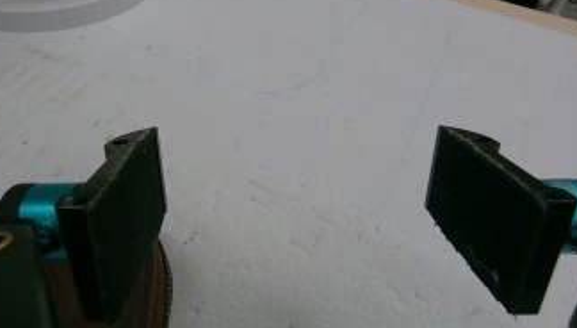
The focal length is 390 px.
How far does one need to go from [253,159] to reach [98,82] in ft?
0.379

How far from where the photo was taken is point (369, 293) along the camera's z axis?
0.533ft

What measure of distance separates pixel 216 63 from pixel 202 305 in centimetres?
16.5

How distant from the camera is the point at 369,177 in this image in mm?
205

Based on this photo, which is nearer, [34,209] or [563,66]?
[34,209]

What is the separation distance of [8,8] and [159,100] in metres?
0.143

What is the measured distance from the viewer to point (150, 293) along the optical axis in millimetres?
130

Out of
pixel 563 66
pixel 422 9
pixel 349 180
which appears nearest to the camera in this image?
pixel 349 180

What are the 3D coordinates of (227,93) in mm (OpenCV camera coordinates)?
(-38, -44, 240)

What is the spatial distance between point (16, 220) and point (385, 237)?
0.147 metres

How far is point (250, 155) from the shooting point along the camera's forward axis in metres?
0.207

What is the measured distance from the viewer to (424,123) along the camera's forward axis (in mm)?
237

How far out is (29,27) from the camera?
0.265 m

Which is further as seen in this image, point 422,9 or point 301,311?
point 422,9

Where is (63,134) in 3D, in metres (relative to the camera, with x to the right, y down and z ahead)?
(-0.124, -0.016, 0.205)

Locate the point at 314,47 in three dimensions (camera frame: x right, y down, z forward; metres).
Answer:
(0.018, -0.084, 0.282)

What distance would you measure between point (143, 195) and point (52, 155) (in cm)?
13.2

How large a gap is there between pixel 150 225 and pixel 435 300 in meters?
0.123

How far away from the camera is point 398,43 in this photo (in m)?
0.295

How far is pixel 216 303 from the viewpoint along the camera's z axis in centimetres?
15.3

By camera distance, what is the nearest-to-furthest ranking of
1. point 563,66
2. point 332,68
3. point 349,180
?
point 349,180 < point 332,68 < point 563,66

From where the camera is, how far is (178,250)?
0.547 ft

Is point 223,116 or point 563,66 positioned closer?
point 223,116
